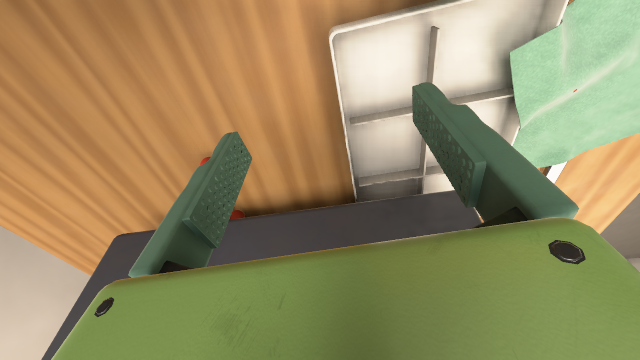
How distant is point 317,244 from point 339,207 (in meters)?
0.058

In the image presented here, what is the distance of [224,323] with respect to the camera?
4.4 centimetres

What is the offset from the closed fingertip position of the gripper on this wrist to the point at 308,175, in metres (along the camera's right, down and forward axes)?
(-0.020, 0.026, 0.214)

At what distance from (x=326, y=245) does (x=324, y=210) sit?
5.0 cm

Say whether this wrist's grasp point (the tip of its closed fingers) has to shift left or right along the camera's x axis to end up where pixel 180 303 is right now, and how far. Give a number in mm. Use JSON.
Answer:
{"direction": "left", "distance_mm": 32}

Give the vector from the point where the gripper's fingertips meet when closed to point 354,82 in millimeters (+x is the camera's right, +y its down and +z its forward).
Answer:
(37, -77, 120)

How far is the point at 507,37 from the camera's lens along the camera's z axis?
0.233 meters

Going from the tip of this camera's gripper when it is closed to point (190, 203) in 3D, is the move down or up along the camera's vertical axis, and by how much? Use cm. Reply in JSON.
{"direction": "down", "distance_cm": 4.3}

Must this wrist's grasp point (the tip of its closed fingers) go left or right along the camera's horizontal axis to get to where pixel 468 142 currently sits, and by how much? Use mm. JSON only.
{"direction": "right", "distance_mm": 50}

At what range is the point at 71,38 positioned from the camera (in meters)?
0.238

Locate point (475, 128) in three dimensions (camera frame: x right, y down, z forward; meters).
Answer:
(0.057, -0.019, 0.085)

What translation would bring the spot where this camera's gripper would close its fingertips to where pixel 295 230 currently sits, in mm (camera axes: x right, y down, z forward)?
(-34, 98, 161)

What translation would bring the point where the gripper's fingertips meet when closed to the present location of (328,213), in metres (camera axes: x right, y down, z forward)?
(0.009, 0.077, 0.167)

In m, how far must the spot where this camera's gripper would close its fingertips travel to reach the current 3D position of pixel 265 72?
0.158

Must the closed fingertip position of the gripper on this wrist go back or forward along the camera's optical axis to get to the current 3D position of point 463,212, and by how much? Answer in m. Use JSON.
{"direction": "forward", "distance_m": 0.131}

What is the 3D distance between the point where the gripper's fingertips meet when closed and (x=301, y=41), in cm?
14.7

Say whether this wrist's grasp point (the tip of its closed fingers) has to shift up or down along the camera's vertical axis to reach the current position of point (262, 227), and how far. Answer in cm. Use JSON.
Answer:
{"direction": "down", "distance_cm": 9.7}

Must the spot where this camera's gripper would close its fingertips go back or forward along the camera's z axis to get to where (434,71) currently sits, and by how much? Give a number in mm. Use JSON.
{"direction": "forward", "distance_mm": 95}

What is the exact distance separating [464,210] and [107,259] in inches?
19.05

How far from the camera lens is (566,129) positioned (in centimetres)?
30.2
